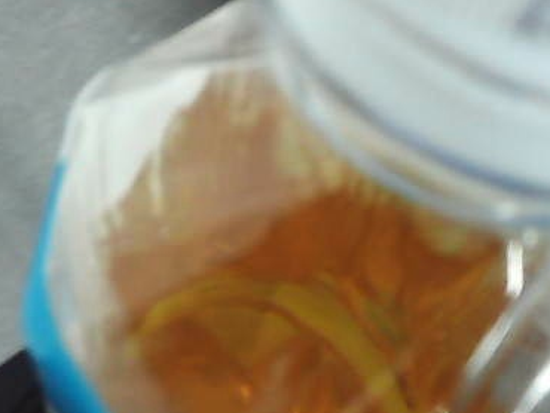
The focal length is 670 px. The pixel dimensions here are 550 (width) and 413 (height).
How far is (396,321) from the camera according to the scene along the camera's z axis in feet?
0.612

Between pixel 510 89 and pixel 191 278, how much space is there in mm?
194

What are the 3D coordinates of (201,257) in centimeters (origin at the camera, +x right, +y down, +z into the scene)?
(-1.5, 1.0, 13.7)

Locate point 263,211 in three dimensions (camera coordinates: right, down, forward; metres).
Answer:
(-0.003, 0.001, 0.189)

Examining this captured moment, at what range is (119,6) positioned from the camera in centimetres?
30.6

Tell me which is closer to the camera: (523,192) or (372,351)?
(372,351)

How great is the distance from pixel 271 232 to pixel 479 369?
91 millimetres

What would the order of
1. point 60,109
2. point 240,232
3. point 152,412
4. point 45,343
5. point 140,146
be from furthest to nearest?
point 60,109 → point 140,146 → point 240,232 → point 45,343 → point 152,412

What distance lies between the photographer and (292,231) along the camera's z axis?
18.8 centimetres

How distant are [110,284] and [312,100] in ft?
0.521

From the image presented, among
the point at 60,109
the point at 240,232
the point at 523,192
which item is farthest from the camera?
the point at 60,109

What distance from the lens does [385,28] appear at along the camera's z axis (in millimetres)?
269

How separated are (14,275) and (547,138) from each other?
0.250m

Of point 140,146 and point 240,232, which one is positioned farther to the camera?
point 140,146

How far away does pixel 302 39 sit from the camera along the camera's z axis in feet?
0.928

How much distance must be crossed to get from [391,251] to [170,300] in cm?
11.5

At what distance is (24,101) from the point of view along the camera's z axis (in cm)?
32.2

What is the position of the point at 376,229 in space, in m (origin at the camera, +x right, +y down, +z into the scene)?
(0.032, 0.007, 0.216)

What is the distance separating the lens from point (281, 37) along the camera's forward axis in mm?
285

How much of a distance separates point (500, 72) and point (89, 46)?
18.3 centimetres

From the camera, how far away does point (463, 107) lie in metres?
0.268

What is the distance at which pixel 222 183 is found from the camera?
191 mm

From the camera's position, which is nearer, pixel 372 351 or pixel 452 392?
pixel 452 392
